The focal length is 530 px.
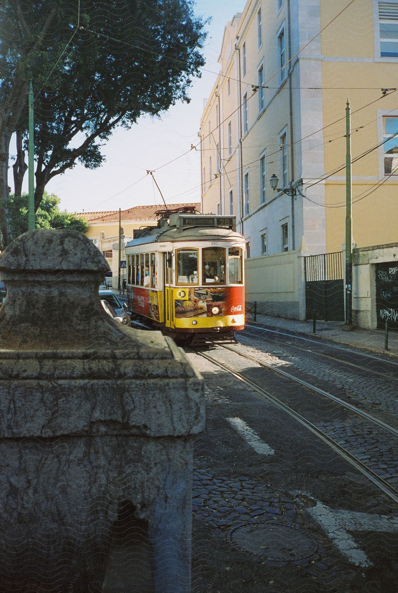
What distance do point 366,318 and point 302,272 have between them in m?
5.11

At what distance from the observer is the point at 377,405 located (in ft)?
22.8

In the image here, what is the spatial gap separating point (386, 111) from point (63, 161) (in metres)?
13.6

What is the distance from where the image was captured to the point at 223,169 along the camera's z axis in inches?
1618

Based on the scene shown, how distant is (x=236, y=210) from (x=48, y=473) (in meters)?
36.3

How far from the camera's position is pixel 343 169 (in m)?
22.1

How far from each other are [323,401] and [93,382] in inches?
238

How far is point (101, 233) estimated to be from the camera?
60.8 m

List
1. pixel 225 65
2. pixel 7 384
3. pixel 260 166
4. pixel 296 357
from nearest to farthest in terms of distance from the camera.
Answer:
pixel 7 384 < pixel 296 357 < pixel 260 166 < pixel 225 65

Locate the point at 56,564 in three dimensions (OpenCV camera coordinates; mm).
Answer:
(-450, 846, 1661)

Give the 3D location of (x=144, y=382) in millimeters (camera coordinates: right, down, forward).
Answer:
(-171, 267, 1637)

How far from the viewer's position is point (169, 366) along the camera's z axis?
5.48 ft

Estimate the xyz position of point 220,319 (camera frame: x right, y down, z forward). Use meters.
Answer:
(0.52, 0.56, 12.79)

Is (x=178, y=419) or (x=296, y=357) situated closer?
(x=178, y=419)

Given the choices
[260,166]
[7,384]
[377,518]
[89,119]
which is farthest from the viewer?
[260,166]

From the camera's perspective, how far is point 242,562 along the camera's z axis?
2.92m

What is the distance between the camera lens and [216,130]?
43.6 meters

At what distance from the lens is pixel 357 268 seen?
17.5m

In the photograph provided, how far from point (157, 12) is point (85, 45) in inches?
125

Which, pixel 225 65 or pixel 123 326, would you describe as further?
pixel 225 65

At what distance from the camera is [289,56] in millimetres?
23062

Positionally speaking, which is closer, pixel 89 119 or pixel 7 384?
pixel 7 384

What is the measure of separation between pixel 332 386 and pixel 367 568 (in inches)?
214
